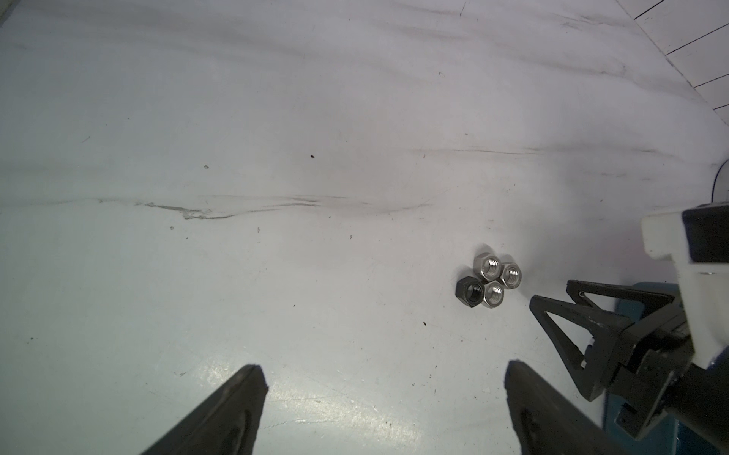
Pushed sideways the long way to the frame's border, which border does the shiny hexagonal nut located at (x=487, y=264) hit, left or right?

left

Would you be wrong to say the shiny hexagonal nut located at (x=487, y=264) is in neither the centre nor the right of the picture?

yes

